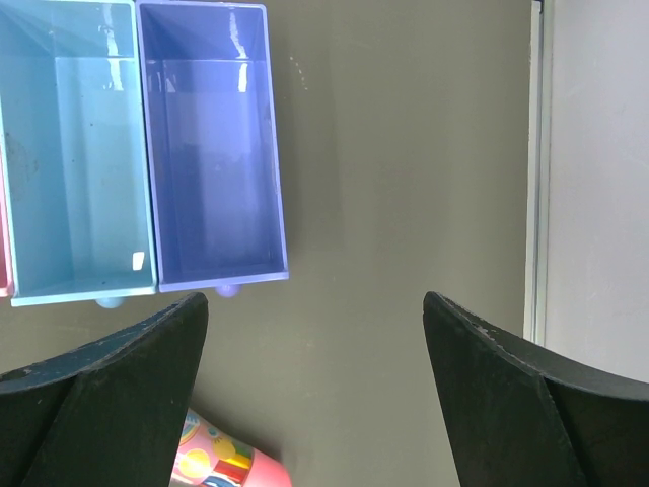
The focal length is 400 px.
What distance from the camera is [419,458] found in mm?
337

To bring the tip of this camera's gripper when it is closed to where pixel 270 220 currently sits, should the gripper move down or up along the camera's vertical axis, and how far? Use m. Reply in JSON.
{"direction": "up", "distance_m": 0.039}

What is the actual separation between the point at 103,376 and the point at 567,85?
0.46m

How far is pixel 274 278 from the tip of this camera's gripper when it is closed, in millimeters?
92

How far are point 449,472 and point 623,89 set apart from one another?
35.7cm

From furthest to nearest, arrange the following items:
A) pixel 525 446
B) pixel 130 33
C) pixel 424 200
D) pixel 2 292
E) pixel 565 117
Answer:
1. pixel 565 117
2. pixel 424 200
3. pixel 130 33
4. pixel 2 292
5. pixel 525 446

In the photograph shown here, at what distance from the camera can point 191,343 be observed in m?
0.13

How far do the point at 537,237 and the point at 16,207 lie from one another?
0.42 metres

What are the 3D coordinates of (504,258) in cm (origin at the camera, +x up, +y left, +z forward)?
(-1.0, -16.0, 35.1)

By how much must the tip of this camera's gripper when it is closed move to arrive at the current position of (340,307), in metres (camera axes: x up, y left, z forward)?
(-0.029, -0.017, 0.174)

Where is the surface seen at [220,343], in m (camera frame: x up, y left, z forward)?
(-0.074, 0.080, 0.306)

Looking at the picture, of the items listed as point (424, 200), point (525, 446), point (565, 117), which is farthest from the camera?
point (565, 117)

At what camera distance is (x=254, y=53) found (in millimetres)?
294

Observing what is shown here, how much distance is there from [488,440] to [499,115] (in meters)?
0.33

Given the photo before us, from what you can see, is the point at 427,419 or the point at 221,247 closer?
the point at 221,247

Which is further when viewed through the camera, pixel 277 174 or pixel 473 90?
pixel 473 90

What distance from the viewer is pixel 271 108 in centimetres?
23.9

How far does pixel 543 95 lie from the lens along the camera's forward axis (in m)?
0.39

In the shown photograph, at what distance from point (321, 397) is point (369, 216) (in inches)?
5.97

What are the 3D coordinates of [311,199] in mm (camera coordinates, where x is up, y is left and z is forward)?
(38, 10, 318)

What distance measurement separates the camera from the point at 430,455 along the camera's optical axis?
0.34m

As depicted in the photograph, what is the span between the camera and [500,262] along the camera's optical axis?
350 millimetres

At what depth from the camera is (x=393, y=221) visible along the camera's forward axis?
331 mm

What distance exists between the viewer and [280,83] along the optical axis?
1.026ft

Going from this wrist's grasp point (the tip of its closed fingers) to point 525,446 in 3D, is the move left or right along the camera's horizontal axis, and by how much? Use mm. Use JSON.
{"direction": "right", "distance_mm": 43}

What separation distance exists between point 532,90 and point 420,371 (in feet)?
0.88

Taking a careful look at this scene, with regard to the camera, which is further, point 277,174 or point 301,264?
point 301,264
